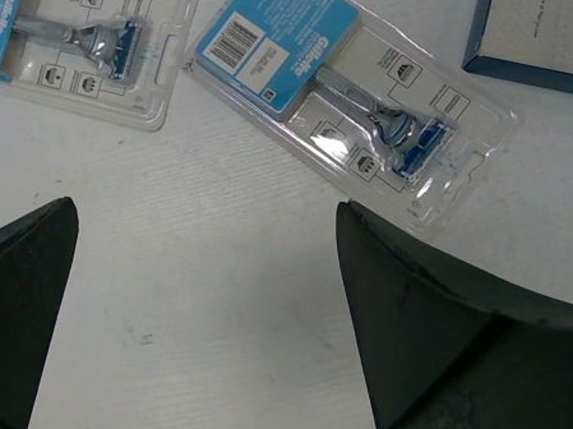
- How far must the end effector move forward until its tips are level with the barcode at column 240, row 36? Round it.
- 17 cm
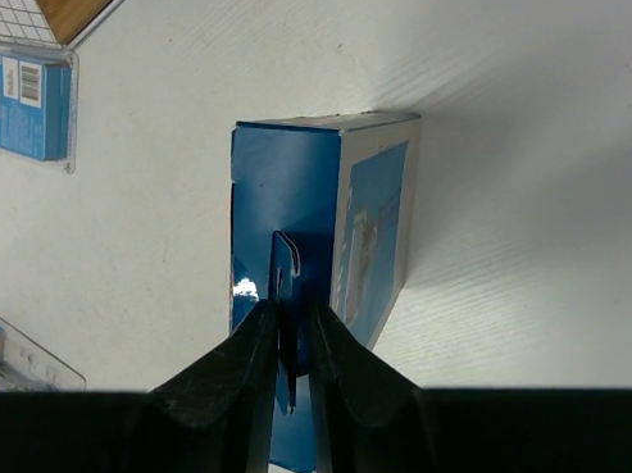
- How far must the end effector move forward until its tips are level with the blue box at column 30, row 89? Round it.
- 27 cm
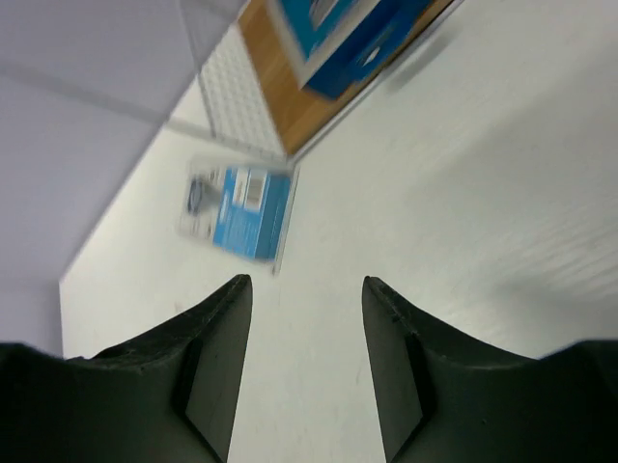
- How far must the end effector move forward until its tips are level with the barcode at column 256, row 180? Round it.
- 17 cm
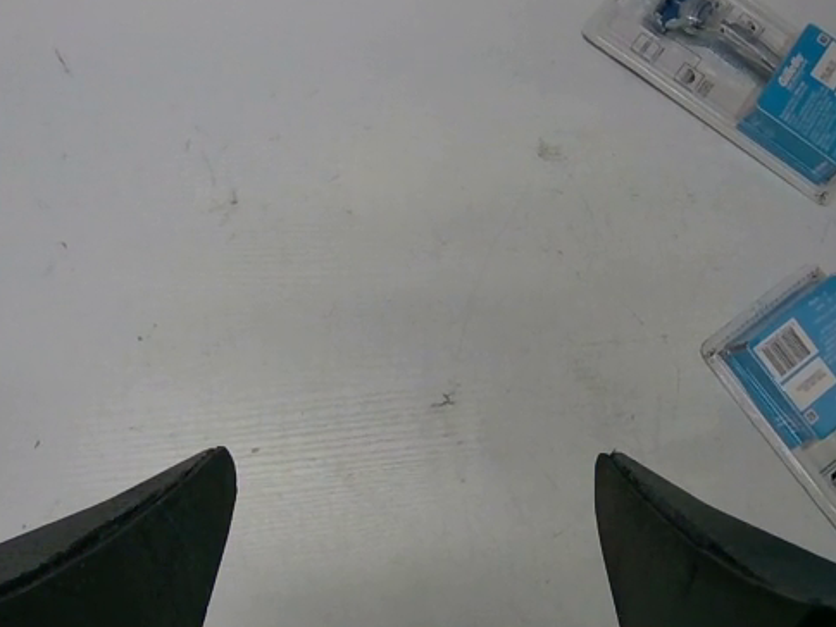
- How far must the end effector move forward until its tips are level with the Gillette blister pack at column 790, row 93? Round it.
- 33 cm
